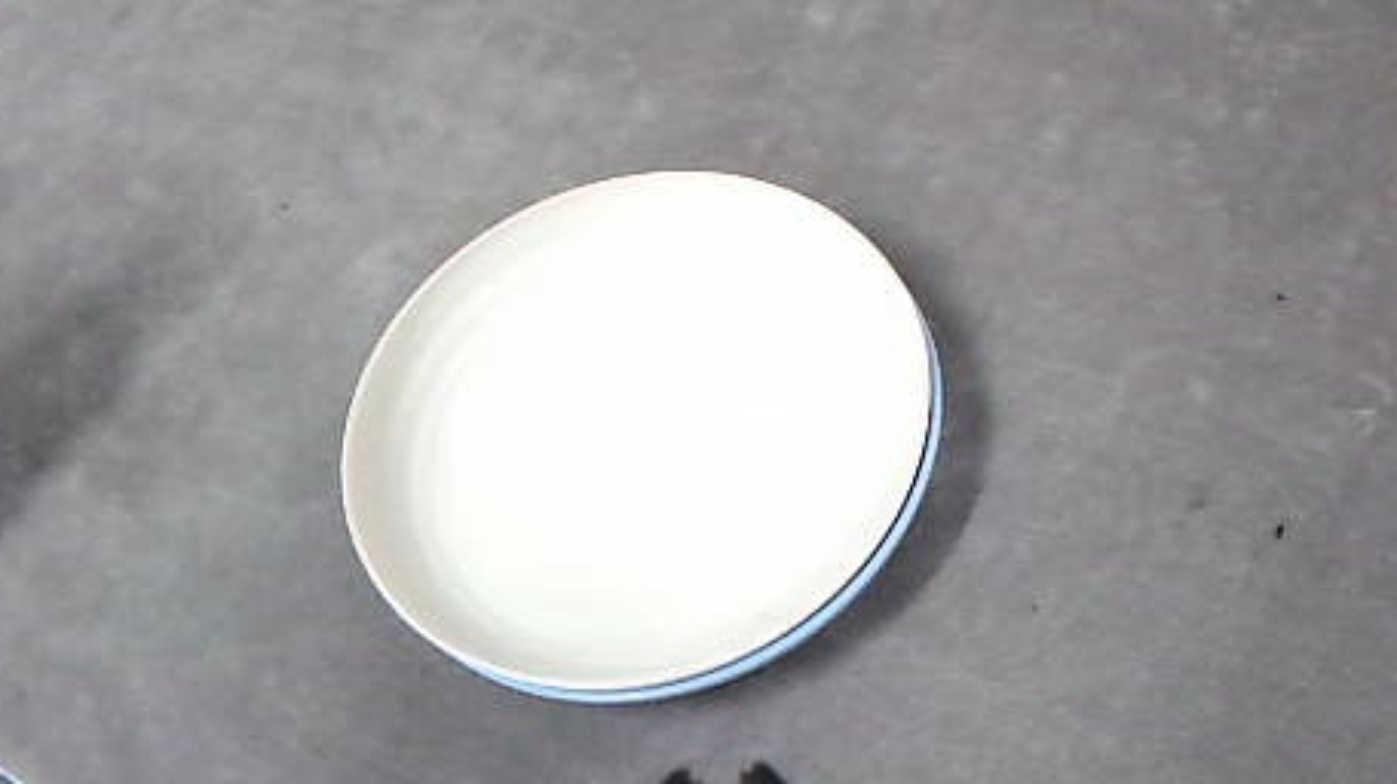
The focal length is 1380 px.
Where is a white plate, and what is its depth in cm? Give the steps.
Position in the image: (644, 421)
Endpoints: (402, 616), (880, 257)
Size in the image = √((880 - 402)² + (616 - 257)²) = 598 px
Actual size ≈ 19.8 cm
Distance = focal length · actual size / size in the image = 1380 · 19.8 / 598 = 45.7 cm
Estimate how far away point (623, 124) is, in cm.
58.2
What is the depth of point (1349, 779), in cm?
37.2
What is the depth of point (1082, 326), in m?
0.467
